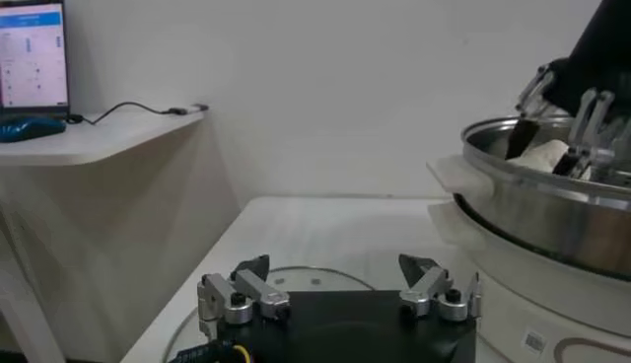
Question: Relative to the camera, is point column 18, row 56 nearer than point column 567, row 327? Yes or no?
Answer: no

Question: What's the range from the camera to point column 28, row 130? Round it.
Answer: 0.52 m or so.

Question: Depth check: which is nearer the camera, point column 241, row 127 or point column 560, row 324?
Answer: Point column 560, row 324, by the look of it.

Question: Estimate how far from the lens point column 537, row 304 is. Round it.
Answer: Estimated at 0.29 m.

